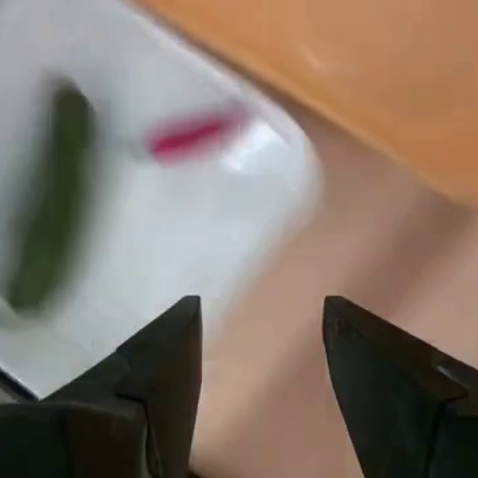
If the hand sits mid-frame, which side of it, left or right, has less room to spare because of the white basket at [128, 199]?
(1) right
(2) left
(2) left
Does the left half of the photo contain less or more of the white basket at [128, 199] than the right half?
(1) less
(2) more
(2) more
